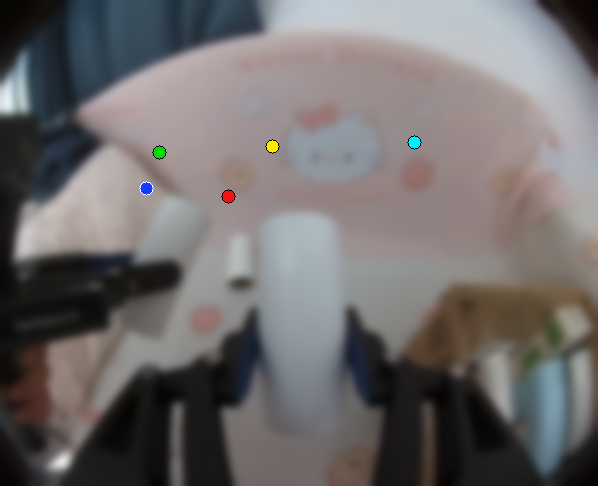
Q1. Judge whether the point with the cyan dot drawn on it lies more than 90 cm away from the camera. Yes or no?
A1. no

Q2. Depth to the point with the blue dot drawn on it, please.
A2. ~40.6 cm

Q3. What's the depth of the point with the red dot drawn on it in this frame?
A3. ~45.1 cm

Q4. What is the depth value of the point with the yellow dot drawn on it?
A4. ~38.3 cm

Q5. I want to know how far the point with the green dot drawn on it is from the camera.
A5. ~40.4 cm

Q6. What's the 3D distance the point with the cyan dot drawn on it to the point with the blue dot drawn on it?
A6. ~55.5 cm

